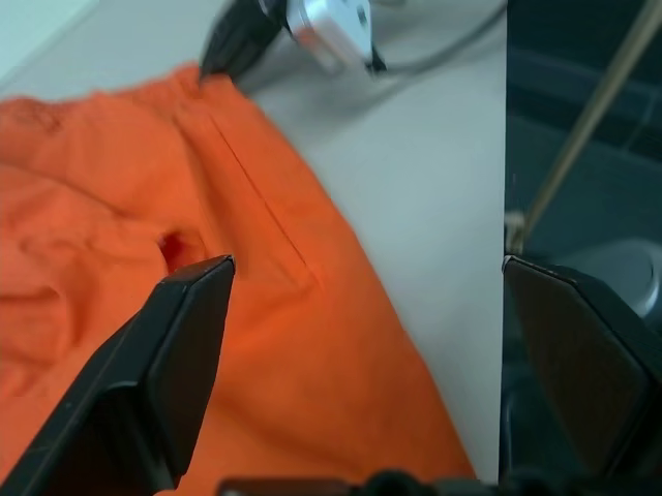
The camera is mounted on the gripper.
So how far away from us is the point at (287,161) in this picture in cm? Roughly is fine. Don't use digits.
twenty-six centimetres
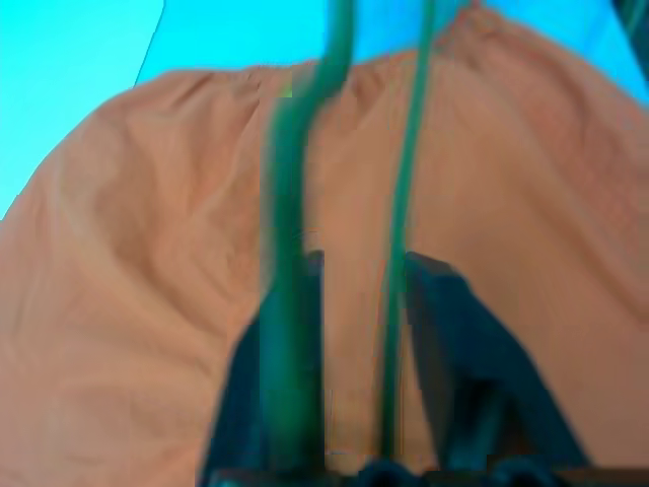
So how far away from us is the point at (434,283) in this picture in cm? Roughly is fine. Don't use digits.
eight centimetres
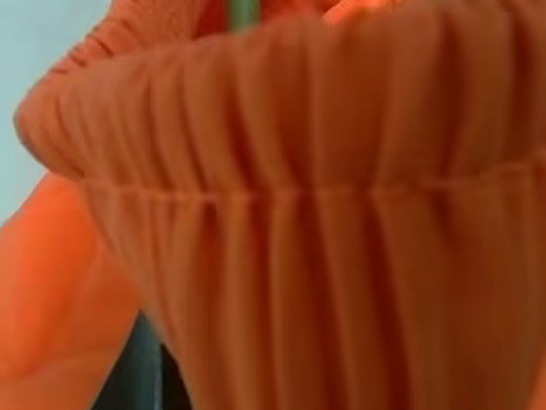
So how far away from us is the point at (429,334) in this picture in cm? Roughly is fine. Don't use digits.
seven centimetres
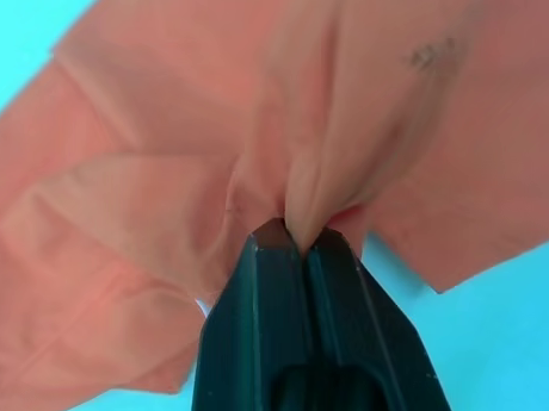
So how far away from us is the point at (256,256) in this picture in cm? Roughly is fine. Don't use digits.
seven centimetres
